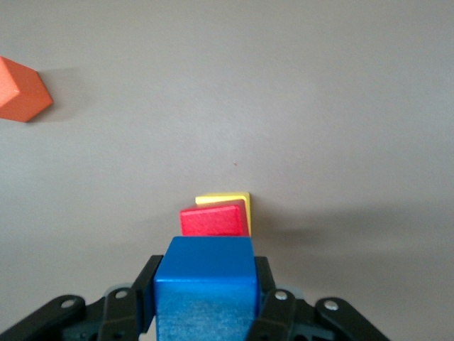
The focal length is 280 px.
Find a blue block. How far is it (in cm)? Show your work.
Location: (206, 278)
Endpoints: (154, 288), (257, 288)
Size in pixels = 257 - 154 = 103 px
Real size: about 4.8 cm
Distance from the camera = focal length * real size / size in pixels = 280 * 4.8 / 103 = 13.0 cm
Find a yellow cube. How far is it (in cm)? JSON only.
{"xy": [208, 198], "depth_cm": 29.2}
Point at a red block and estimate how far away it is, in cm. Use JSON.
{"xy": [224, 218], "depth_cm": 21.3}
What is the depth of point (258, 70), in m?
0.311
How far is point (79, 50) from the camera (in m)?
0.346
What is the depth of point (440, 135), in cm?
28.2
